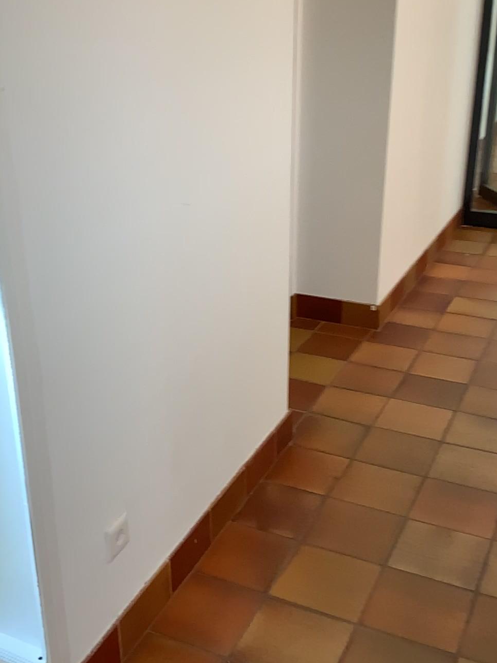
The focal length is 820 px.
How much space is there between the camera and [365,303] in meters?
3.99

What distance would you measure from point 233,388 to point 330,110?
1682 millimetres

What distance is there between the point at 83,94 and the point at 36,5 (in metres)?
0.19

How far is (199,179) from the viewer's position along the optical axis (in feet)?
6.68

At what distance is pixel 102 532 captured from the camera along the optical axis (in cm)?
187

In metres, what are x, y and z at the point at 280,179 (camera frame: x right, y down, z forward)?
(0.09, -0.44, 2.38)

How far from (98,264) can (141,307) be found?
0.21m

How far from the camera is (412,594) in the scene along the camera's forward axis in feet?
7.34

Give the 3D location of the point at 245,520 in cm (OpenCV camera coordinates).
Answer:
(-1, 58, 254)

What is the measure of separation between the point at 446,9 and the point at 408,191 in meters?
0.89

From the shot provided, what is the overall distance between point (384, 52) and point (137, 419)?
2.18m

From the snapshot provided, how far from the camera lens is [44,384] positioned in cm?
158

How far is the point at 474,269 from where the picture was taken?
15.5ft

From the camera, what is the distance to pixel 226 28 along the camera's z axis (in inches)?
80.8

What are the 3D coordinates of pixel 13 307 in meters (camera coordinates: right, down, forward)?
(-0.41, -0.04, 1.44)

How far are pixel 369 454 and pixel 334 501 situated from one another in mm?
313

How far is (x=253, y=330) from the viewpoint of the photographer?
2.50 meters

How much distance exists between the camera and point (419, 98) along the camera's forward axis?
13.3 feet
